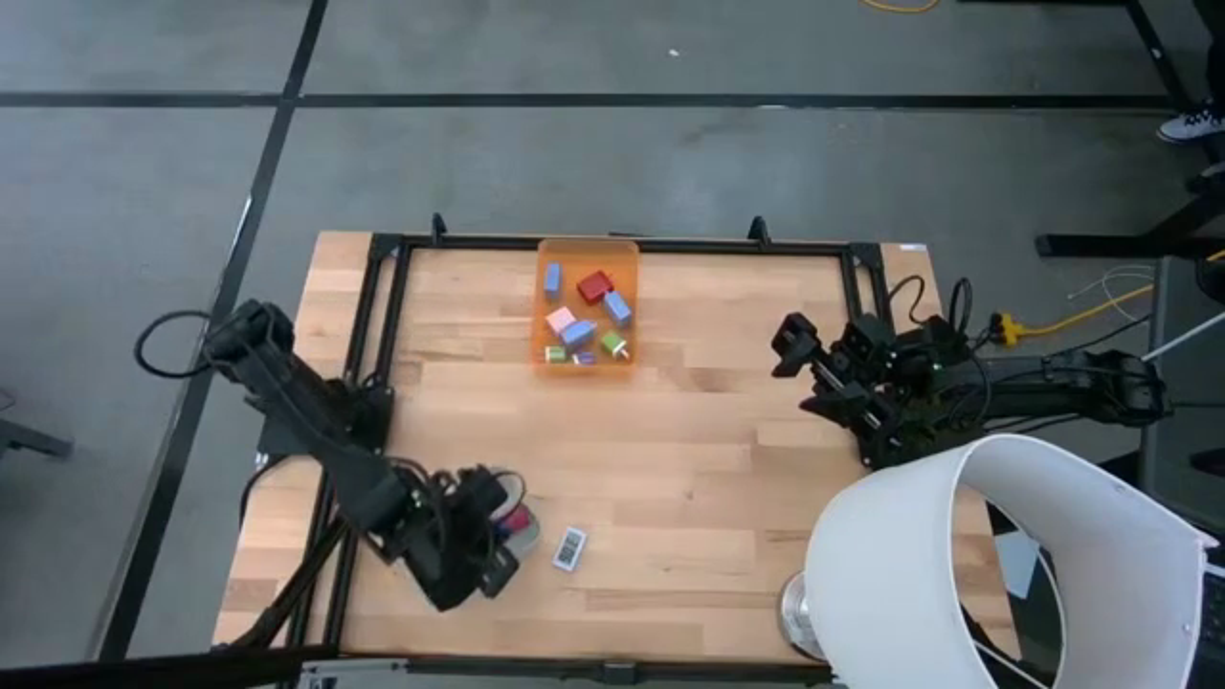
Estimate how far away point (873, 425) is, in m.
0.728
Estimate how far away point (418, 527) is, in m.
0.638
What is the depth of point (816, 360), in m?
0.772
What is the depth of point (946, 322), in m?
0.738
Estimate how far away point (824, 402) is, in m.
0.704
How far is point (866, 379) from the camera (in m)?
0.755
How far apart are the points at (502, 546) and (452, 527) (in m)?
0.066
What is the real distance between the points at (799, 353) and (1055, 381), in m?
0.313
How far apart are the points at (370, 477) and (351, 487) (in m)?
0.020
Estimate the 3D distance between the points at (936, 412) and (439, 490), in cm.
71.2
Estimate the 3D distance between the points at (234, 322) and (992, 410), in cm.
97.1
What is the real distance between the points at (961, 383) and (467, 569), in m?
0.652
